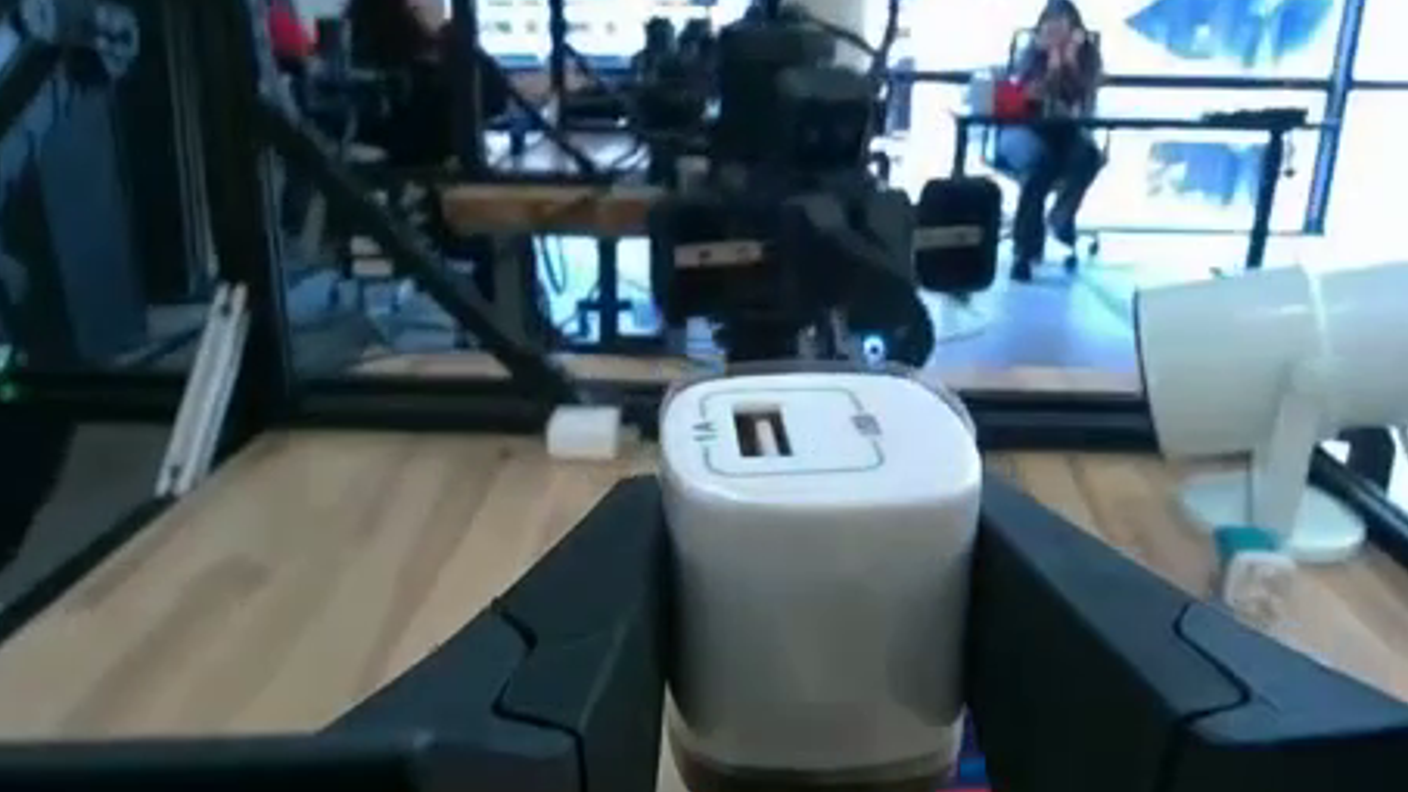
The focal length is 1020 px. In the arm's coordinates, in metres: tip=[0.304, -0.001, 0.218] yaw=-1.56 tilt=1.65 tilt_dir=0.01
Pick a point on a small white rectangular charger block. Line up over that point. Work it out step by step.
Small white rectangular charger block: pixel (812, 554)
Where the gripper would land: (828, 529)
Gap right in the image ≈ -0.003 m
Gap up in the image ≈ -0.019 m
Image right, in the arm's axes = (cos(yaw), sin(yaw)) = (cos(-1.56), sin(-1.56)) = (0.011, -1.000)
Image up, in the arm's axes = (-sin(yaw), cos(yaw)) = (1.000, 0.011)
Move = gap right × image right + gap up × image up = -0.003 × (0.011, -1.000) + (-0.019) × (1.000, 0.011) = (-0.019, 0.003) m
New position = tip + move = (0.304, -0.001) + (-0.019, 0.003) = (0.285, 0.002) m
Distance to move = √((-0.019)² + 0.003²) = 0.019 m
Lined up already (within 0.02 m)? 0.019 < 0.02, so yes
